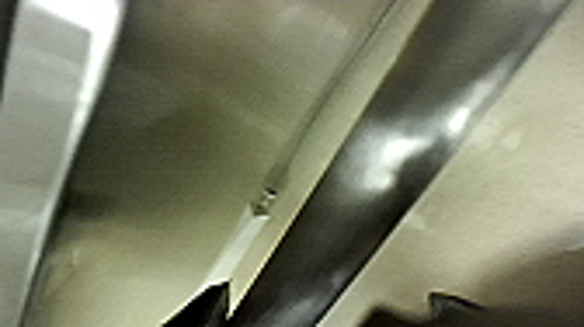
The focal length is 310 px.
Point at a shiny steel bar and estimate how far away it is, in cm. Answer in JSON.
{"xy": [64, 33], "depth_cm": 10.7}
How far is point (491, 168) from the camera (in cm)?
64.9
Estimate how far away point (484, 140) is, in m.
0.657
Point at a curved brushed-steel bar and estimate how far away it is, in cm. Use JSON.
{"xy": [474, 36], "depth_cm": 8.8}
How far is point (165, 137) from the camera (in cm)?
19.0
